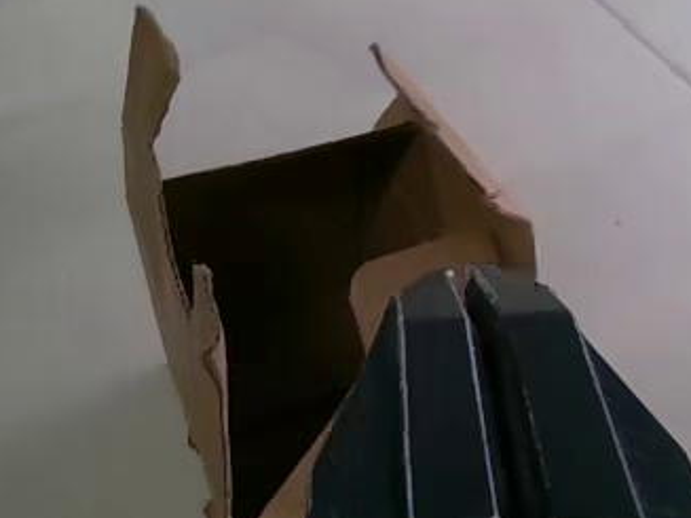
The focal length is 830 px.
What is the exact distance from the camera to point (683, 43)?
0.324m

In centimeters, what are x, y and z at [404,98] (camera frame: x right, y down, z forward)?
(1.4, -3.8, 19.4)

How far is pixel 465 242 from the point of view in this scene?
14.3 centimetres

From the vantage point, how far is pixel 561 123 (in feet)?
1.003

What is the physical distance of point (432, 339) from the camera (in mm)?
73

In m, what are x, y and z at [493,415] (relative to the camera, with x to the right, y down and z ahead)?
(0.012, 0.013, 0.069)

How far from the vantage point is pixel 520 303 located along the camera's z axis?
0.255 feet

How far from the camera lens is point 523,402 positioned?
6.7 cm

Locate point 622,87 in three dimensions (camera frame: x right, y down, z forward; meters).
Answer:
(0.108, -0.067, 0.314)

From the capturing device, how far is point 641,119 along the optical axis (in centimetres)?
29.9

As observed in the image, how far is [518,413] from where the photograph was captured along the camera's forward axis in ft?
0.218

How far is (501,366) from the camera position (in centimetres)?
7.1
